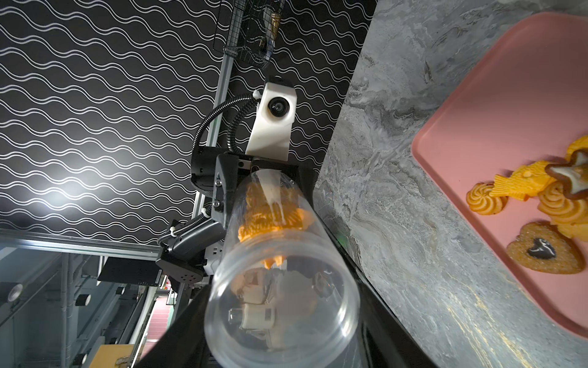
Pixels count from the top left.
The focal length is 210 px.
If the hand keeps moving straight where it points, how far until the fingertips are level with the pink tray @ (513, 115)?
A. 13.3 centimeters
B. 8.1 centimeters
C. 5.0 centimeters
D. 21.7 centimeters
D. 21.7 centimeters
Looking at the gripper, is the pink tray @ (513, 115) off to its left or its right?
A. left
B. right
B. right
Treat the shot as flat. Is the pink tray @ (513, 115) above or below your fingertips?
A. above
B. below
A. above
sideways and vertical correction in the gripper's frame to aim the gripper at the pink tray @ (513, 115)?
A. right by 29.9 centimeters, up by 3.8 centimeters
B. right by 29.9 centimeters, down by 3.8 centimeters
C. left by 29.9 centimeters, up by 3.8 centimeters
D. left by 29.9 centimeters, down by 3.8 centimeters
A. right by 29.9 centimeters, up by 3.8 centimeters
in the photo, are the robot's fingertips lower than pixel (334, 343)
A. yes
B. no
B. no
